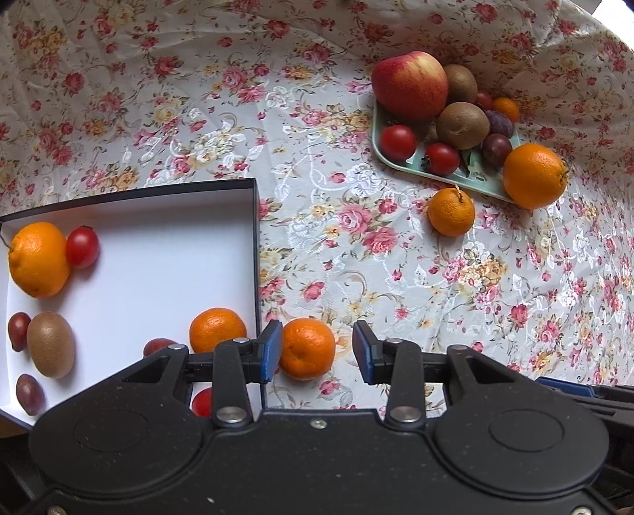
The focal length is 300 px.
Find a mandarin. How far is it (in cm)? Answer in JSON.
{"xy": [307, 349], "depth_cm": 18.7}
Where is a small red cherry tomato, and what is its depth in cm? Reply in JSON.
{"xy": [202, 400], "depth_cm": 17.7}
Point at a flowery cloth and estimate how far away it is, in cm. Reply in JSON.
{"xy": [396, 277], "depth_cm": 23.8}
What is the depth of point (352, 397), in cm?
21.0
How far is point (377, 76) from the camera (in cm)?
23.8
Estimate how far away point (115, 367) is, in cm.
19.4
